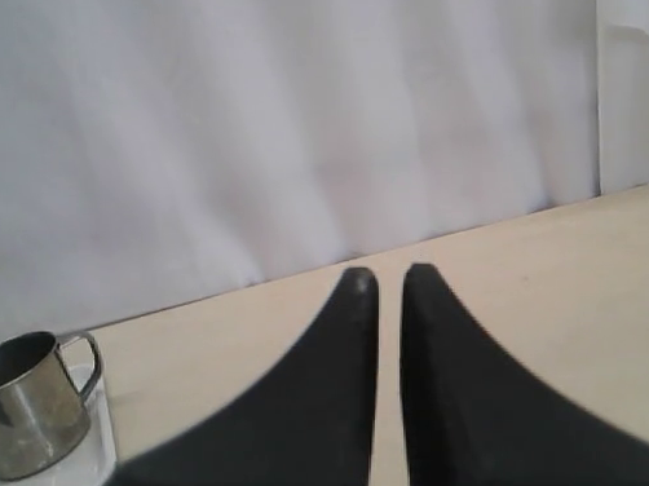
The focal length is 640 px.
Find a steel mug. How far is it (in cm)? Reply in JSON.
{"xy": [22, 412], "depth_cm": 49.4}
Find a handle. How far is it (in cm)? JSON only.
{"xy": [85, 392], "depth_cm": 56.7}
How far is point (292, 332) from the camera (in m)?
0.649
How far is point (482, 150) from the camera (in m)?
0.781
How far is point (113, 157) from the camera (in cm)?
70.5
